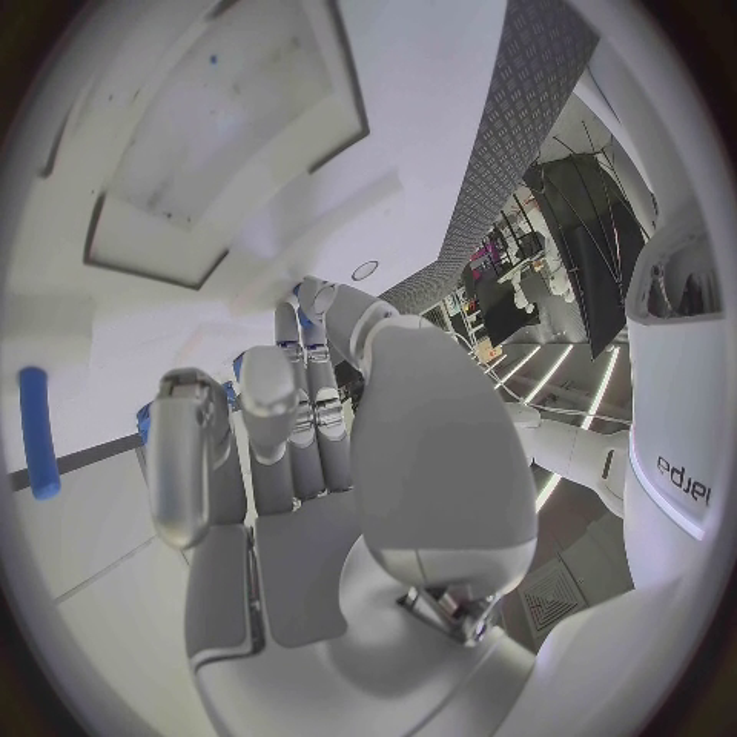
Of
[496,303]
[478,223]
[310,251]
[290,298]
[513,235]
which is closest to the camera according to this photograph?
[310,251]

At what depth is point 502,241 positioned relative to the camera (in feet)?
6.301

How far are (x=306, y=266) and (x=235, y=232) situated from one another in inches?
2.05

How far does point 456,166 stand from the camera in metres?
0.092

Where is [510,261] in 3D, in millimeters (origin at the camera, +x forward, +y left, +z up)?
(1882, -1719, 976)

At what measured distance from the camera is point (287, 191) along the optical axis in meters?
0.059

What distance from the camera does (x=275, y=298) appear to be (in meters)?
0.122

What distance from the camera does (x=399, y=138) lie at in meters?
0.063

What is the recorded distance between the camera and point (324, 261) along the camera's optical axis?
11.6cm

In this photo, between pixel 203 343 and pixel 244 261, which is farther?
pixel 203 343

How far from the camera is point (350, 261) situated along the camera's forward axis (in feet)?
0.439

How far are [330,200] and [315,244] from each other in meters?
0.025

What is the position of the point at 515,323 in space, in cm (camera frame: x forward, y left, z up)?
(236.9, -214.1, 49.8)

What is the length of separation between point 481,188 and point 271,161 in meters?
0.163

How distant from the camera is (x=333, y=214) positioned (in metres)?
0.084

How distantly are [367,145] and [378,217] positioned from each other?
4.6 cm

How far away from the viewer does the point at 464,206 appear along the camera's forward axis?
0.144 metres

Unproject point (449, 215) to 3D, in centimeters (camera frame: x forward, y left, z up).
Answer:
(14.7, -7.5, 10.3)

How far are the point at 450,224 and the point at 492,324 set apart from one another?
2882 mm

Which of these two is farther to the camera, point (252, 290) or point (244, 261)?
point (252, 290)

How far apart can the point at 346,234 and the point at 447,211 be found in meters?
0.094

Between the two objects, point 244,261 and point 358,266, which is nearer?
point 244,261

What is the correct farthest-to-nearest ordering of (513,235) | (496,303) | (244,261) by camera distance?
(496,303)
(513,235)
(244,261)
